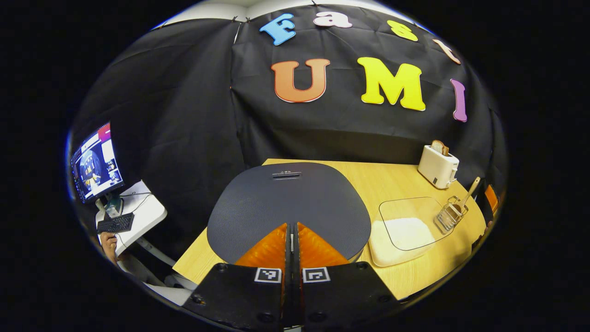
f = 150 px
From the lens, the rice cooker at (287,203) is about 8 inches away.
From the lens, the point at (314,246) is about 4 inches away.
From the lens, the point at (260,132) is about 33 inches away.
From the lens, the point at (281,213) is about 7 inches away.
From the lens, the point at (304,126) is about 28 inches away.
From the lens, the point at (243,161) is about 39 inches away.
